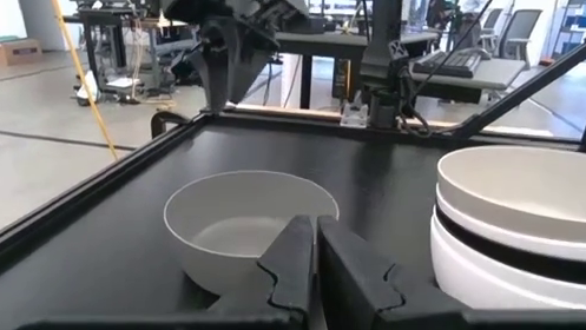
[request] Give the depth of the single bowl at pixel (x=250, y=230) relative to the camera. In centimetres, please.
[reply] The depth is 42.6 centimetres.
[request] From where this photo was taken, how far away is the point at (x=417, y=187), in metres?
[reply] That's 0.566 metres.
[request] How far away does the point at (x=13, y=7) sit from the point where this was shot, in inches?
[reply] Depth: 218.7 inches.
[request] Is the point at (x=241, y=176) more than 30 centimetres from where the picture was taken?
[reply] yes
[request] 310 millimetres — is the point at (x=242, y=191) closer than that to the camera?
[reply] no
